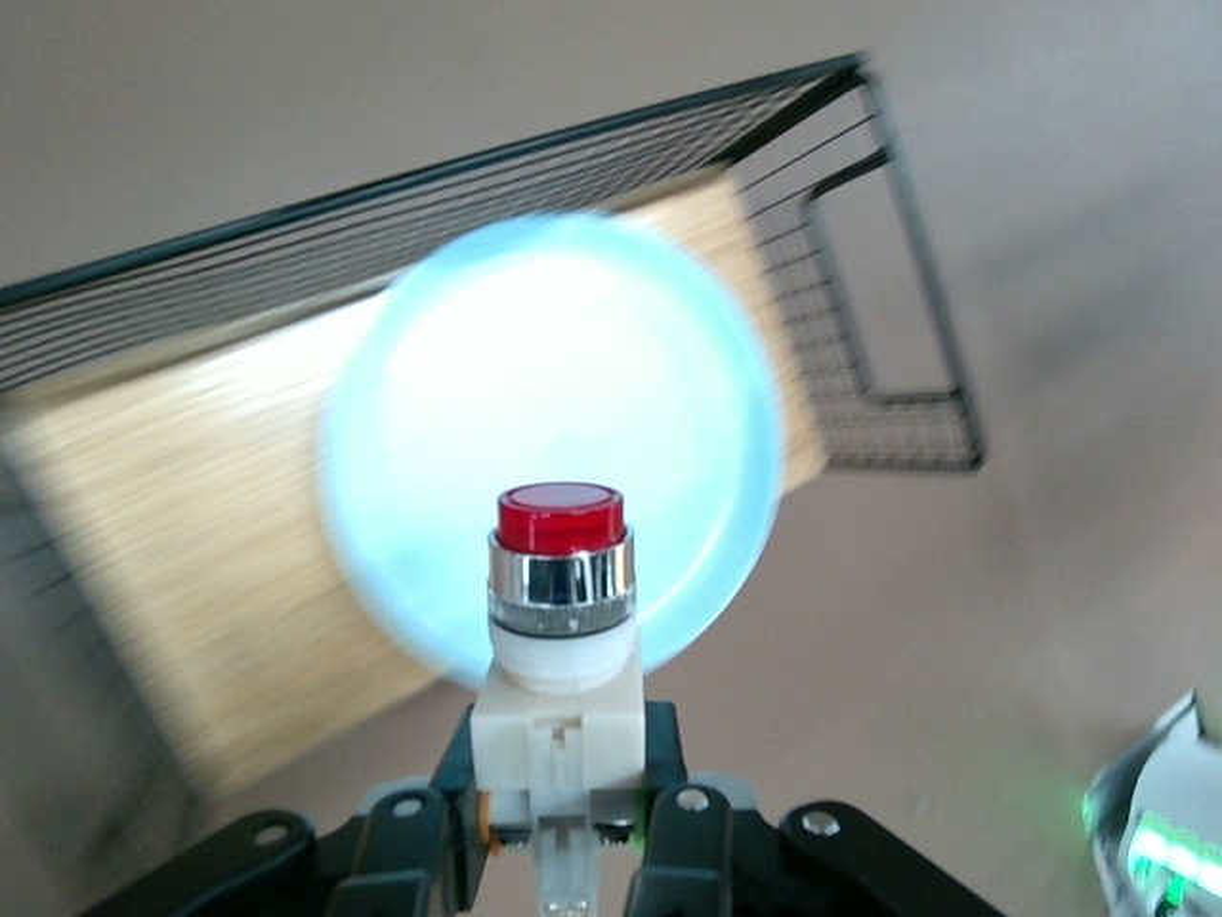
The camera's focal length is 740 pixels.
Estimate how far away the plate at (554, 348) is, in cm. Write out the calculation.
Real span: about 19.7 cm
Opposite edges: (321, 468), (782, 423)
Span in pixels = sqrt((782 - 321)^2 + (468 - 423)^2) = 463 px
Distance = focal length * real span / span in pixels = 740 * 19.7 / 463 = 31.5 cm
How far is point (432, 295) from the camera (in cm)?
28.3
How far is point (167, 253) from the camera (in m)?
0.189
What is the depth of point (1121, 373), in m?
0.688
